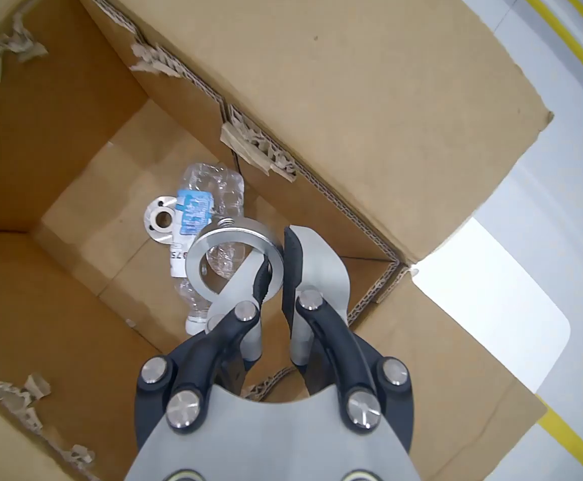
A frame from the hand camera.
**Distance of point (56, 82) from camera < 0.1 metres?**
no

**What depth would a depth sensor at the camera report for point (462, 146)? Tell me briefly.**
I'd say 0.134 metres.

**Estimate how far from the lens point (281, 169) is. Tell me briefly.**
The depth is 0.161 metres.

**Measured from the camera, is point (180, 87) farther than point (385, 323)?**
yes

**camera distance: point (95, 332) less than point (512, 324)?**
yes

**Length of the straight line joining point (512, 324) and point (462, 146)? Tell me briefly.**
Approximately 0.337 metres.

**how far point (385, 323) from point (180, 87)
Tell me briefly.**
Straight line: 0.219 metres.

